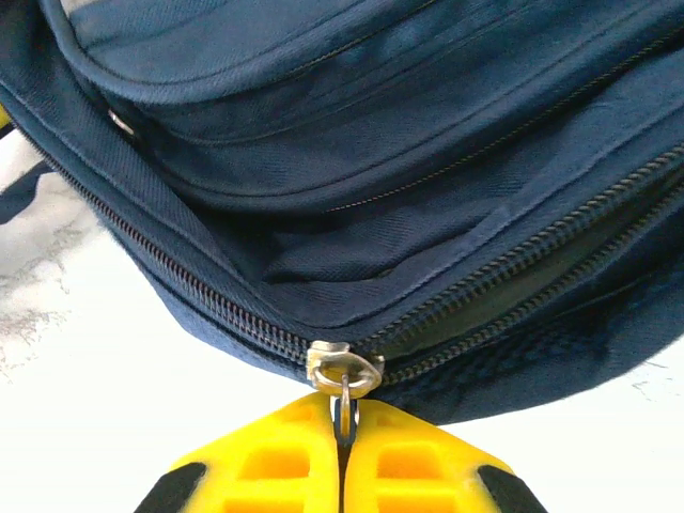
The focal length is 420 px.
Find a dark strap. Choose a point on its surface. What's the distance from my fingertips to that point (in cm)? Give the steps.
Where the fingertips would meet: at (344, 422), depth ~ 9.3 cm
Dark strap: at (17, 197), depth ~ 23.1 cm
Forward = object depth - fingertip depth = 23.1 - 9.3 = 13.8 cm
Right of the fingertips ~ -18.1 cm
Down from the fingertips ~ -7.1 cm
Straight-line distance = sqrt(forward**2 + right**2 + down**2) = sqrt(13.8**2 + (-18.1)**2 + (-7.1)**2) = 23.8 cm
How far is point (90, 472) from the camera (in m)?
0.192
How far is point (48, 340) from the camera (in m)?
0.211
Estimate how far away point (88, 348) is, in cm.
20.5
